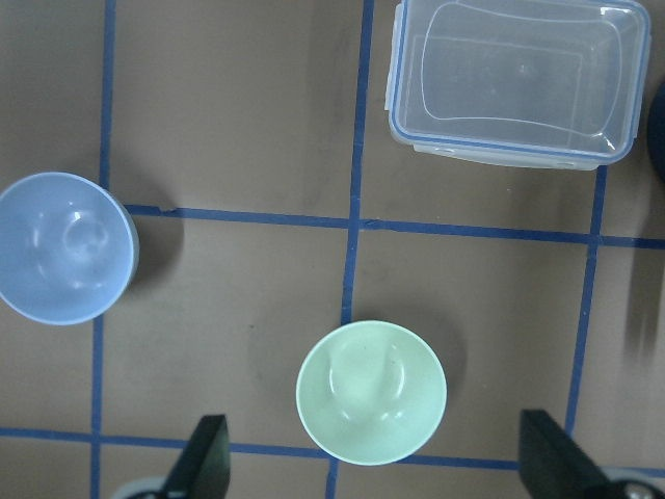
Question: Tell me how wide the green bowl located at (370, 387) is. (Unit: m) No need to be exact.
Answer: Just about 0.13 m.

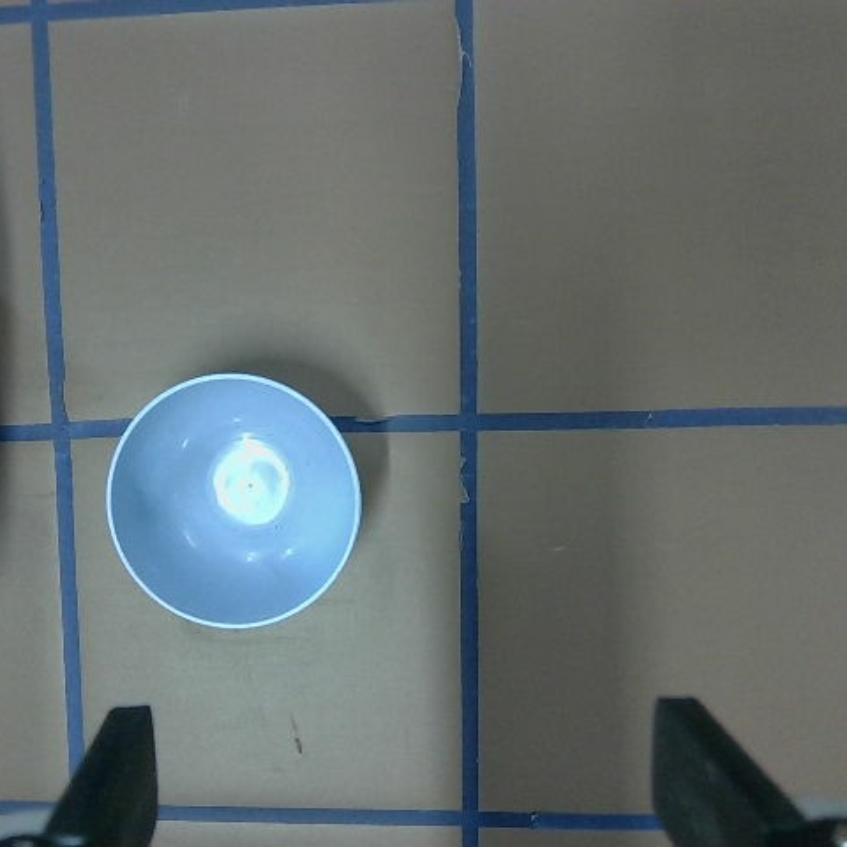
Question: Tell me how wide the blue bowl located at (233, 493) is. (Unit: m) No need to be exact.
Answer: Just about 0.13 m.

